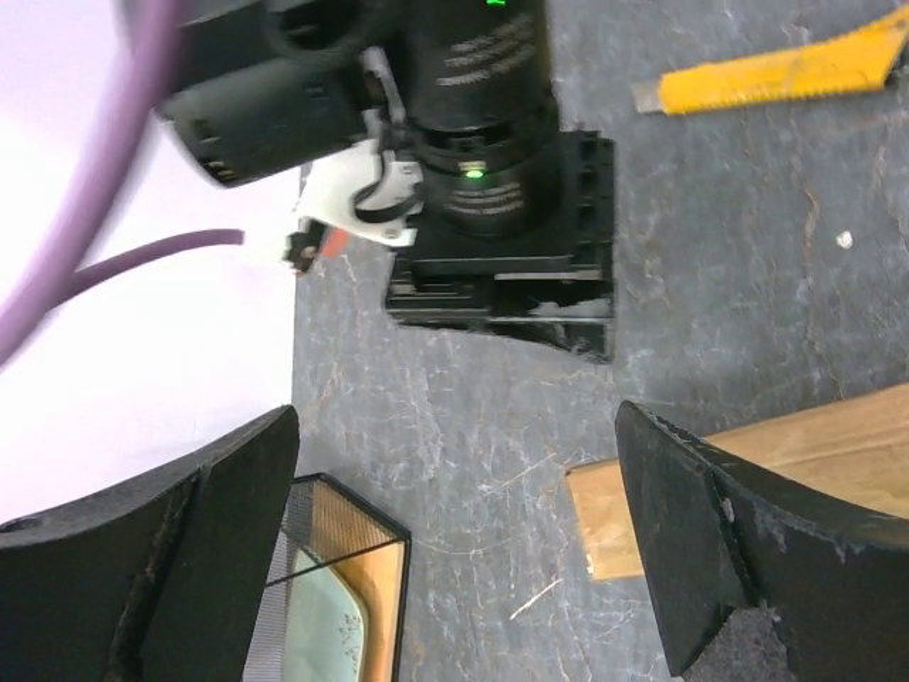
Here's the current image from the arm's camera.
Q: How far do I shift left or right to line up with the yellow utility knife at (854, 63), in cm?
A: It comes to 18 cm right.
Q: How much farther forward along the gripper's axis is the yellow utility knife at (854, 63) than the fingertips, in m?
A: 0.17 m along the approach axis.
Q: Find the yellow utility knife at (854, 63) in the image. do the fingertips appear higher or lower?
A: In the image, the fingertips appear lower than the yellow utility knife at (854, 63).
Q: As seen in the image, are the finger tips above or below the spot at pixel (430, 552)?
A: In the image, the finger tips are above the spot at pixel (430, 552).
